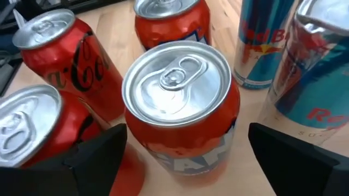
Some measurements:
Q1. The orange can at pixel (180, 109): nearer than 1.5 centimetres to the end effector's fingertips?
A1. No

